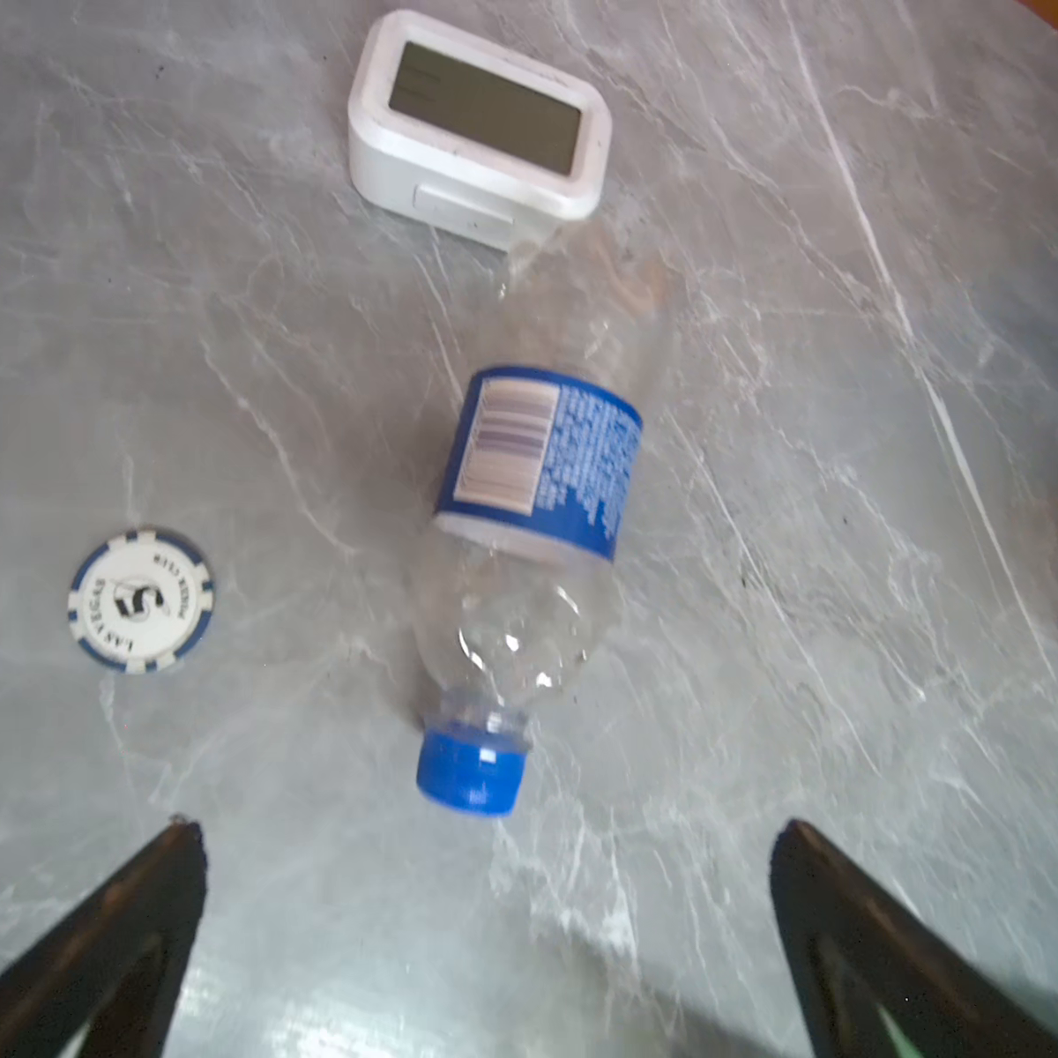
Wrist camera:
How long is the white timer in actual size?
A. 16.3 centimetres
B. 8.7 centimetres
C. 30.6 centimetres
B
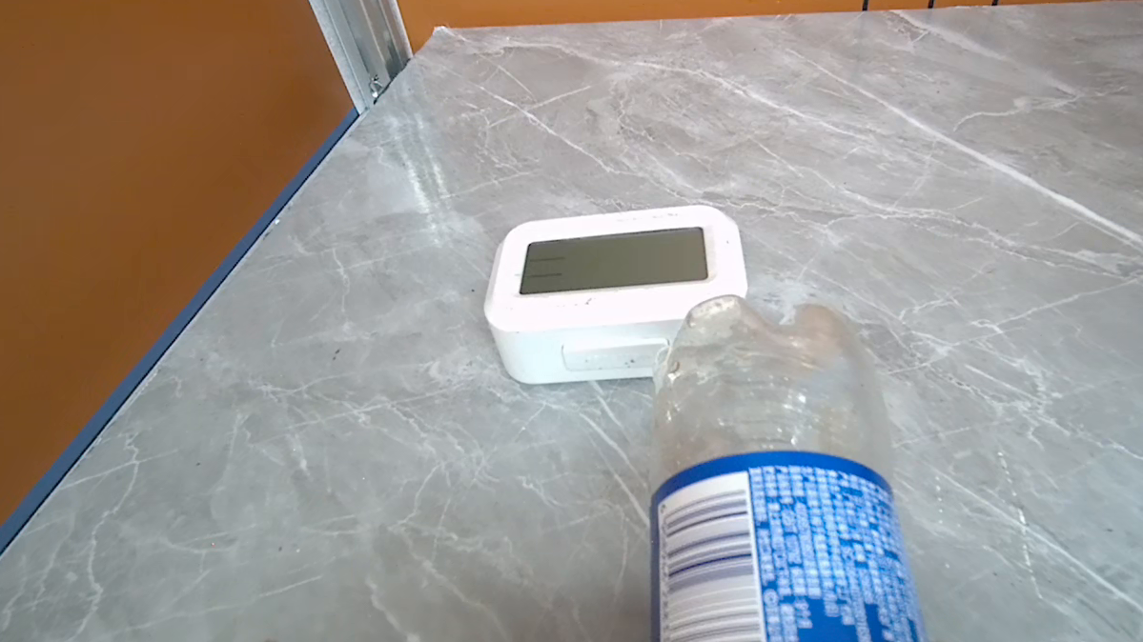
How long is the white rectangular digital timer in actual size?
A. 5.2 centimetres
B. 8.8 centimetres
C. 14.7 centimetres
B
